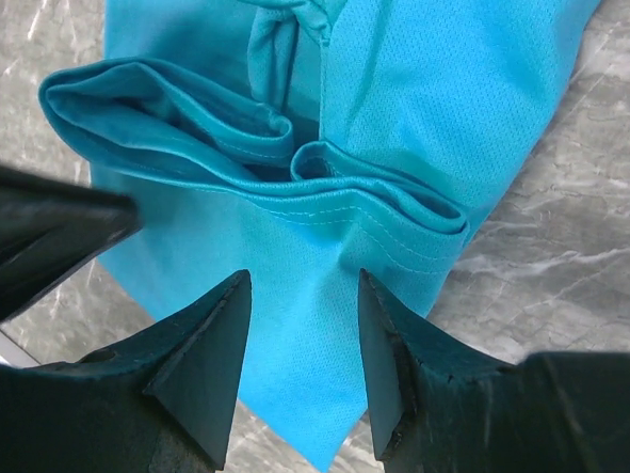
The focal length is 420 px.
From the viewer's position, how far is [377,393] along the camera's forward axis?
0.324ft

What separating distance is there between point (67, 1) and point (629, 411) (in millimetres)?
313

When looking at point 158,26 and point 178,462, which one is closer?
point 178,462

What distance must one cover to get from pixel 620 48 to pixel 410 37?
6.5 centimetres

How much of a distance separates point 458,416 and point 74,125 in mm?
212

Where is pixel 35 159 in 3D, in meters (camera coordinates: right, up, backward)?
(-0.214, 0.059, -0.318)

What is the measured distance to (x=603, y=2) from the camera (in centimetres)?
12.7

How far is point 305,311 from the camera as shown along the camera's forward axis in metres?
0.186

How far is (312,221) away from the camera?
0.167 meters

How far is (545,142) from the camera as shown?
14.8 centimetres

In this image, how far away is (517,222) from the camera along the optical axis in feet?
0.529

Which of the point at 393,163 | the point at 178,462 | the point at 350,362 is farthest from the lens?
the point at 350,362

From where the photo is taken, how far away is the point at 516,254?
0.165 meters

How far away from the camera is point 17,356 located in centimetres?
45.2

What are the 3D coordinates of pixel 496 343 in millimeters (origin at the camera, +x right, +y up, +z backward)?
(79, -46, -182)

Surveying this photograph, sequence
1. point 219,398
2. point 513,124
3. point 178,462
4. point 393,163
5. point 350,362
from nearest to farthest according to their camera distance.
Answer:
point 178,462 < point 219,398 < point 513,124 < point 393,163 < point 350,362

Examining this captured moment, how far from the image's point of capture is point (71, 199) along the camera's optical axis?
0.191 m

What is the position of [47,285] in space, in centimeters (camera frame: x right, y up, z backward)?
(-12.5, -2.3, -19.5)

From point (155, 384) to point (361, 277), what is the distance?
84 millimetres

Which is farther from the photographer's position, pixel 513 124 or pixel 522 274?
pixel 522 274

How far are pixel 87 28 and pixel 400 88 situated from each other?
0.203 meters

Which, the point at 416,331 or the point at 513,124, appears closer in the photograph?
the point at 416,331

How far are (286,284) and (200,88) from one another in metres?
0.097
